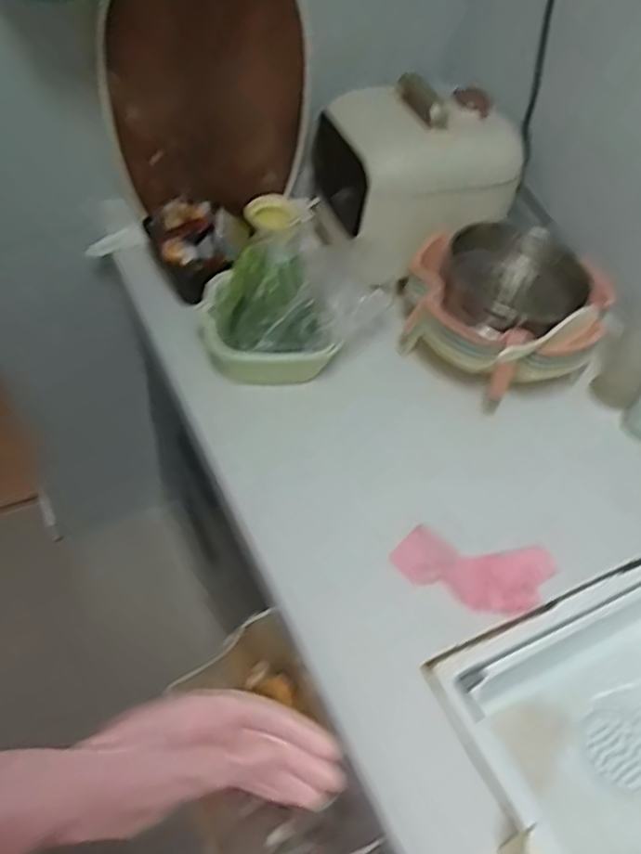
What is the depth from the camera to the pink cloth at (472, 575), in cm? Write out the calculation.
Opposite edges: (393, 550), (549, 579)
Real size parallel to the image plane: about 17.3 cm
Size in pixels = sqrt((549 - 393)^2 + (579 - 550)^2) = 159 px
Focal length: about 660 px
Depth = focal length * real size / size in pixels = 660 * 17.3 / 159 = 71.8 cm
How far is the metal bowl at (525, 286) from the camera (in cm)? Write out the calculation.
Opposite edges: (442, 279), (590, 279)
Real size parallel to the image plane: about 19.3 cm
Size in pixels = 590 - 442 = 148 px
Depth = focal length * real size / size in pixels = 660 * 19.3 / 148 = 86.1 cm
